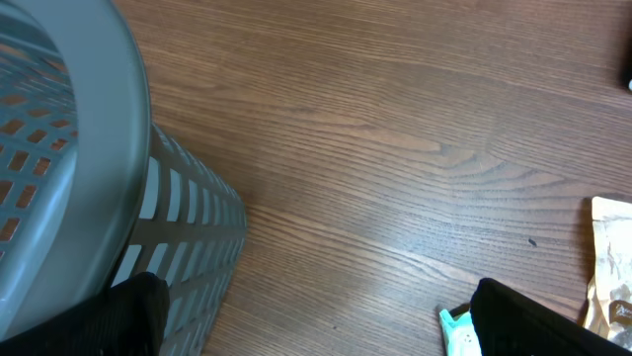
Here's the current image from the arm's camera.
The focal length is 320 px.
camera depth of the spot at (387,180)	35 cm
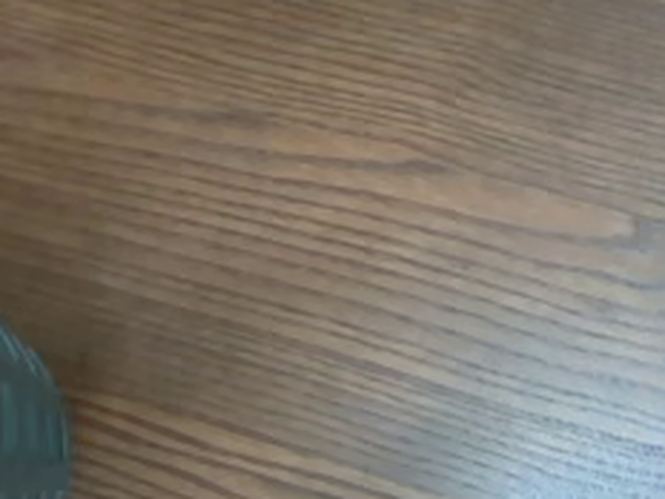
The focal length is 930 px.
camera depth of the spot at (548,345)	35 cm
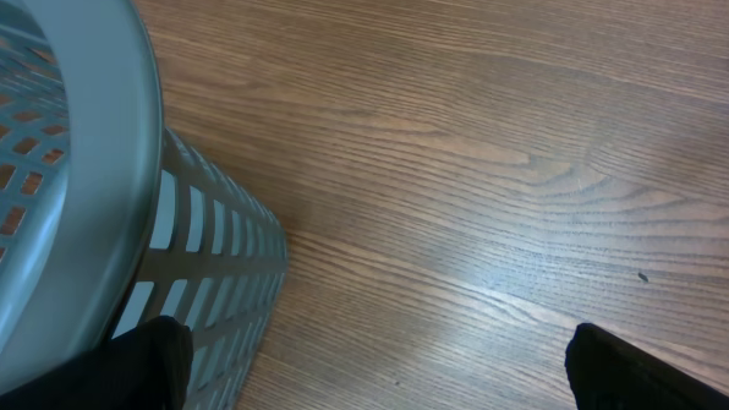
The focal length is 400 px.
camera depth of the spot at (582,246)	33 cm
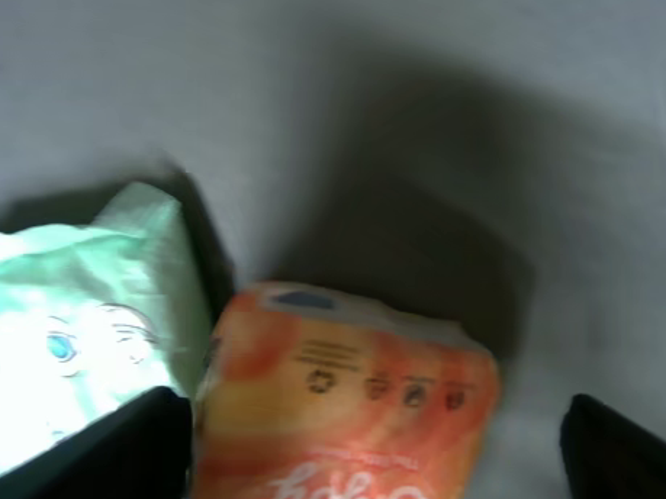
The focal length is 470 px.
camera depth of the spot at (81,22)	10 cm
